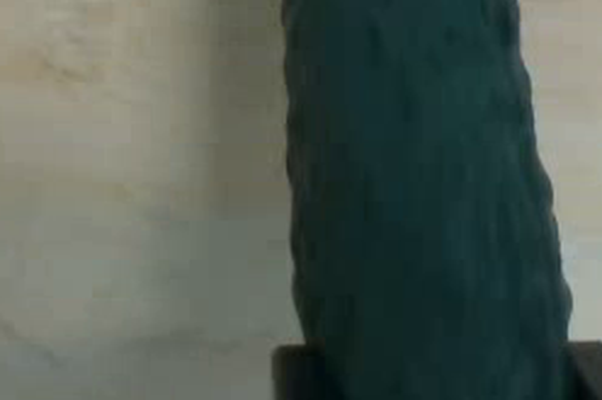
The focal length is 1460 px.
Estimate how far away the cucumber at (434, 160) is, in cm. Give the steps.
Real size: about 3.0 cm
Edge pixels: (292, 182), (535, 146)
Size in pixels = sqrt((535 - 292)^2 + (182 - 146)^2) = 246 px
Depth = focal length * real size / size in pixels = 1460 * 3.0 / 246 = 17.8 cm
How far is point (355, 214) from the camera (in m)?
0.178
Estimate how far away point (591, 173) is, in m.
0.248
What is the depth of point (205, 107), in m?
0.247
